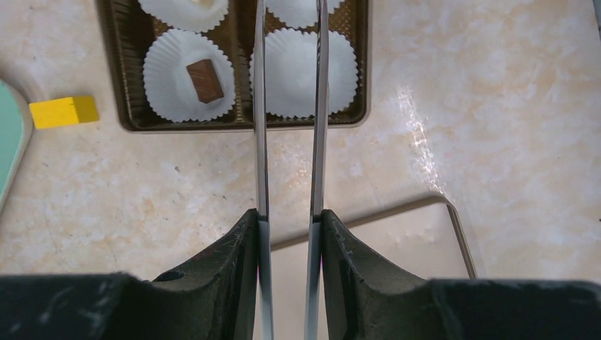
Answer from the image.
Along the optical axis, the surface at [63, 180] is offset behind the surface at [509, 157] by 75 millimetres.
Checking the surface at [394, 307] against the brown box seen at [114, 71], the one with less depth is the surface at [394, 307].
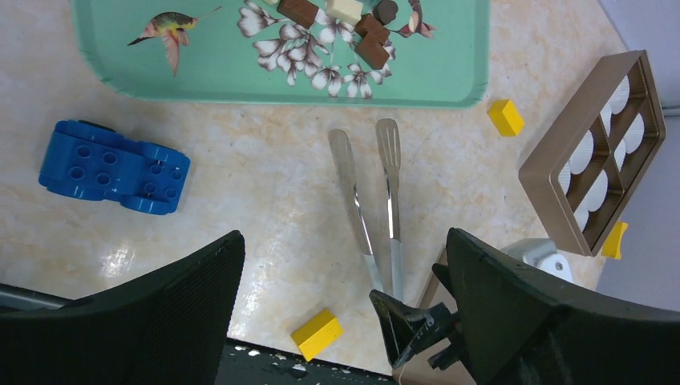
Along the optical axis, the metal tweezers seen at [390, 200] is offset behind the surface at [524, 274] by 339 millimetres.
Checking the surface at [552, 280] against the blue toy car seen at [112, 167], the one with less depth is the surface at [552, 280].
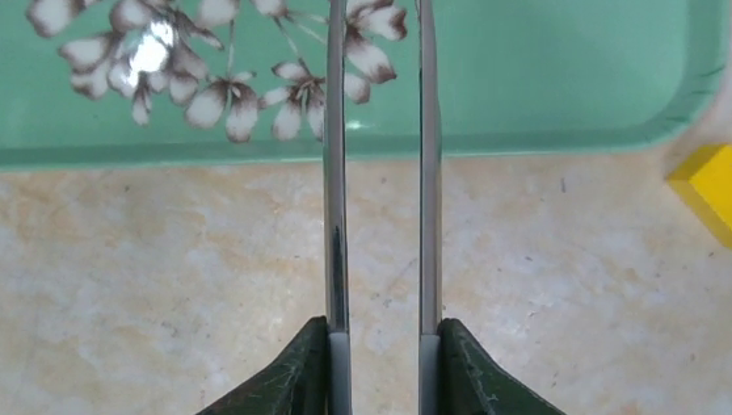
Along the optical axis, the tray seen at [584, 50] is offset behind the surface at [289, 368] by 165 millimetres.
